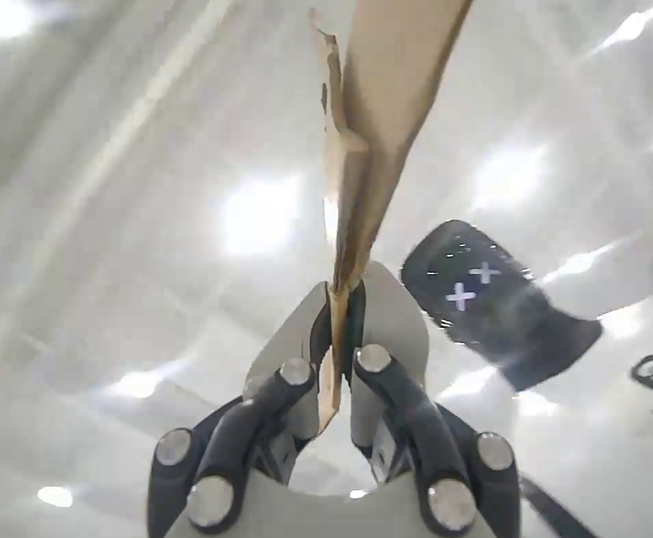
1. With point column 437, row 261 as zero, what's the depth of point column 634, row 37 in m? Roughly is fine. Answer in a sentence.
Seen from the camera, point column 634, row 37 lies further off than point column 437, row 261 by about 2.5 m.
2. I'd like the distance from the camera to point column 282, row 126. (Unit: m) Roughly is fine. Answer in a sentence.
The camera is separated from point column 282, row 126 by 3.5 m.
3. Say the depth of point column 621, row 46. (Unit: m) Roughly is fine. Answer in a sentence.
The image puts point column 621, row 46 at a depth of 3.0 m.
4. Depth-wise, which is further back, point column 558, row 472 or point column 243, row 141? Answer in a sentence.
Of point column 558, row 472 and point column 243, row 141, the camera is farther from point column 243, row 141.
5. What distance separates point column 209, row 33 from the camera in m? Roughly is fine. Answer in a sentence.
Looking through the camera, point column 209, row 33 is about 3.3 m away.
